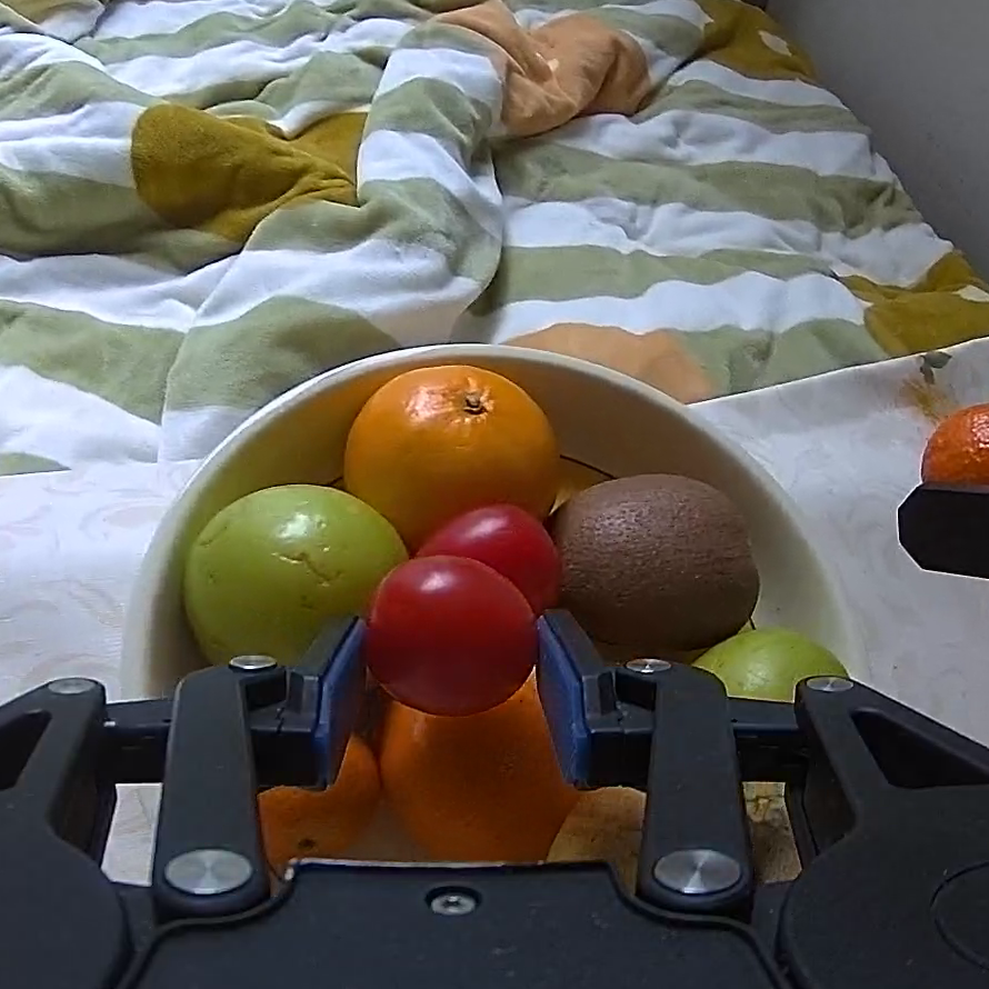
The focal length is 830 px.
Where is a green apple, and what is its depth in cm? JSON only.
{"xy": [289, 559], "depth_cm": 17.5}
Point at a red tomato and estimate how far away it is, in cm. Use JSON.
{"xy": [450, 639], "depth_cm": 13.6}
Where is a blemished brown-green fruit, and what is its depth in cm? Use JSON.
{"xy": [653, 553], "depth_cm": 20.5}
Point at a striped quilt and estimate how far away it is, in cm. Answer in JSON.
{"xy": [55, 178], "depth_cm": 50.2}
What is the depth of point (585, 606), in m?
0.205
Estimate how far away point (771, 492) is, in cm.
23.4
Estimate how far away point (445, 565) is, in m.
0.143
